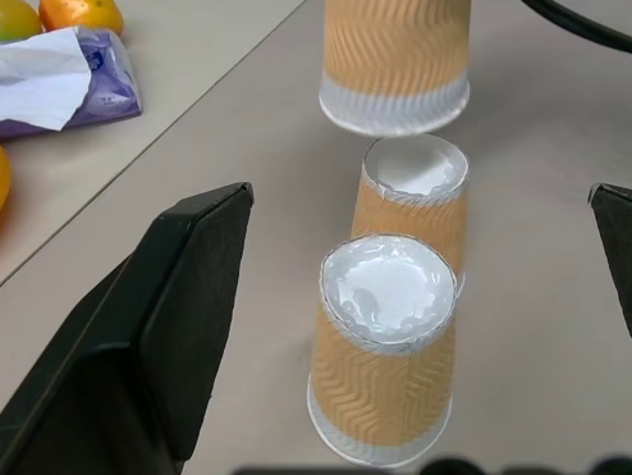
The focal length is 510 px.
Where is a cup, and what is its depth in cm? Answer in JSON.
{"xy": [379, 392], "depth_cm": 18.8}
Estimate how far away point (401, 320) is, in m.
0.18
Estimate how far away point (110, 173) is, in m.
0.35
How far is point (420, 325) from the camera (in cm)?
17.6
